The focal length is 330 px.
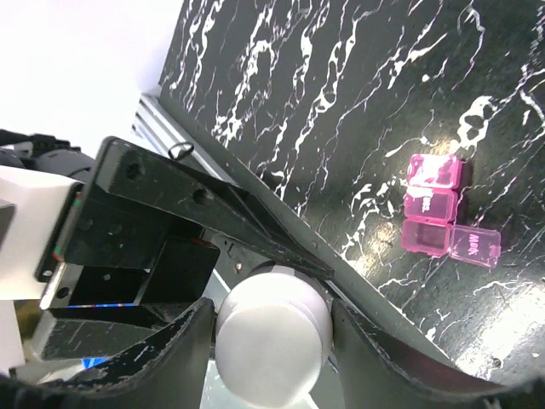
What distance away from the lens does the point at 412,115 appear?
28.1cm

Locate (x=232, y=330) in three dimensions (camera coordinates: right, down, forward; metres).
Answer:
(-0.015, 0.043, 0.118)

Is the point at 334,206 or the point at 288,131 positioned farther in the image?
the point at 288,131

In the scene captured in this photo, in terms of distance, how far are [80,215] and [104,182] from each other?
0.058 feet

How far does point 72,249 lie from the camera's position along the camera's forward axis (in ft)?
0.469

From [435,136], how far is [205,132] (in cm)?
33.5

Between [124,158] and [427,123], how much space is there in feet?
0.770

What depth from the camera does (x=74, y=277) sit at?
0.488 ft

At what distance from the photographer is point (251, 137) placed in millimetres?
427

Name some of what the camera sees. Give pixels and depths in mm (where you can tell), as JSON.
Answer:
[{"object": "magenta pill box", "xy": [433, 209]}, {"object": "counter", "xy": [341, 102], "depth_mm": 330}]

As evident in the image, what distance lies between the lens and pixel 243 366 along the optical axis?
11.6 centimetres

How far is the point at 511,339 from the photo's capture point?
23.1 centimetres

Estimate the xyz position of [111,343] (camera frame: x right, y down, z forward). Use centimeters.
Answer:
(-7.9, 6.5, 15.9)

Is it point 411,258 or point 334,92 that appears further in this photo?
point 334,92

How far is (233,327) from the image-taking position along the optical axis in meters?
0.118

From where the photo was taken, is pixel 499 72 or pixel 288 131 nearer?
pixel 499 72

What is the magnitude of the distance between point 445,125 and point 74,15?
554 mm

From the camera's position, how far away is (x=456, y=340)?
255 mm
